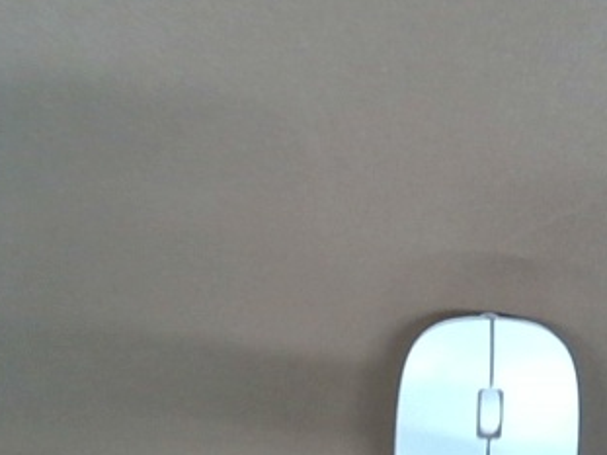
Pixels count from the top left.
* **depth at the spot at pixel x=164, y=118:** 24 cm.
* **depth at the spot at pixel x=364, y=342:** 24 cm.
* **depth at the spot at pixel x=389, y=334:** 24 cm.
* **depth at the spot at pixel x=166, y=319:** 25 cm.
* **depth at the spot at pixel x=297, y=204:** 24 cm.
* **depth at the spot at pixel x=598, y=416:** 23 cm.
